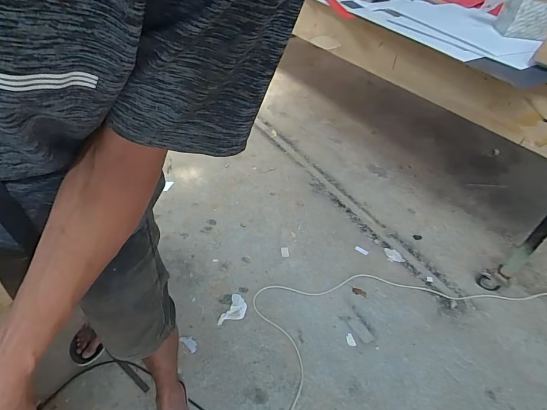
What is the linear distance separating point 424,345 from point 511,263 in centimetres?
44.1

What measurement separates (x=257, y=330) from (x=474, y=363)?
28.08 inches

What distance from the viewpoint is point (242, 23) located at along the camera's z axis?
0.697 feet

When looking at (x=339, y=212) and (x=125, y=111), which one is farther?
(x=339, y=212)

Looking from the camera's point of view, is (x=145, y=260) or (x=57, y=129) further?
(x=145, y=260)

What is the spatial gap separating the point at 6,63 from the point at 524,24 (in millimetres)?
1352

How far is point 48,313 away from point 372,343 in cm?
108.0

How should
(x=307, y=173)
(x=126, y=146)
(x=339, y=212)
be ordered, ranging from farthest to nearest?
(x=307, y=173) → (x=339, y=212) → (x=126, y=146)

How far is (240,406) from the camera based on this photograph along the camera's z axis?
3.311ft

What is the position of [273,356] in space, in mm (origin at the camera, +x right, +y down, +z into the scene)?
(-3, 498, 1128)

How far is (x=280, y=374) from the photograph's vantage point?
1.085 m

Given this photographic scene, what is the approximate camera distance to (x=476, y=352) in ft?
3.915

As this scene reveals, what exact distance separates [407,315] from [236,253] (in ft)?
2.237

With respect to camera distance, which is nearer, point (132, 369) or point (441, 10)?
point (132, 369)

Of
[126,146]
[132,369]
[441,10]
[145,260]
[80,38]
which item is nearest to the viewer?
[80,38]

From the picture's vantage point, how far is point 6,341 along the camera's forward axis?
0.315 m

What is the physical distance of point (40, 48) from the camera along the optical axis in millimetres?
168

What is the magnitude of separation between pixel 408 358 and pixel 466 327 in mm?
264

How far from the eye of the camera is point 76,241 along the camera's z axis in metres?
0.311

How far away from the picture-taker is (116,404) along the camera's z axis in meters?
0.982

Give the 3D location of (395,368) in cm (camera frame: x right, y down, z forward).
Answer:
(38.7, 52.5, 112.4)

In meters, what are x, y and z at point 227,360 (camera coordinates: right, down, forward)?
(-0.154, 0.505, 1.104)

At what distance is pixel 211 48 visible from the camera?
220 millimetres
